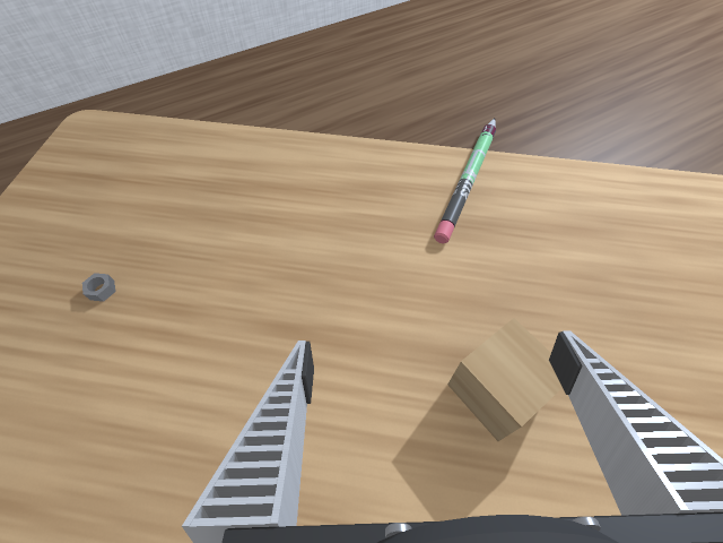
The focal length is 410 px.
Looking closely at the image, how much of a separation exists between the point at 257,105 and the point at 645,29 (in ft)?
1.10

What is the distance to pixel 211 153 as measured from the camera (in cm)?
27.2

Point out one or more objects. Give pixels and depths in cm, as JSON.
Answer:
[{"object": "pen", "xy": [464, 184], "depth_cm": 24.3}, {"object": "block", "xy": [506, 379], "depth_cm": 15.8}, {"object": "nut", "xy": [96, 282], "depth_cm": 21.6}]

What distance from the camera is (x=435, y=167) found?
0.863 ft

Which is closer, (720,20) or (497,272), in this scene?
(497,272)

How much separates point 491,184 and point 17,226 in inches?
11.25

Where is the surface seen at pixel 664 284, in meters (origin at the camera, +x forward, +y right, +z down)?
(0.216, 0.161, 0.007)

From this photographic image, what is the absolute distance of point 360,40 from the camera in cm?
34.4

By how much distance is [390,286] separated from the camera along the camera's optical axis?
0.22 meters

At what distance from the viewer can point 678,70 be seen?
0.32 meters

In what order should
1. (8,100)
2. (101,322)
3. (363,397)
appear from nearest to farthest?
1. (363,397)
2. (101,322)
3. (8,100)

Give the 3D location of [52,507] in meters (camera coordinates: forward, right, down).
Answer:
(0.164, -0.124, 0.095)

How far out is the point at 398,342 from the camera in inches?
7.88

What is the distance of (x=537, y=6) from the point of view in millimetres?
371

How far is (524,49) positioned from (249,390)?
0.34 meters

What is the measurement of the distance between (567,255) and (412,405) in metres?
0.12

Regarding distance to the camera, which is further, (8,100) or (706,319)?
(8,100)

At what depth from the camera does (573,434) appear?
0.580 ft
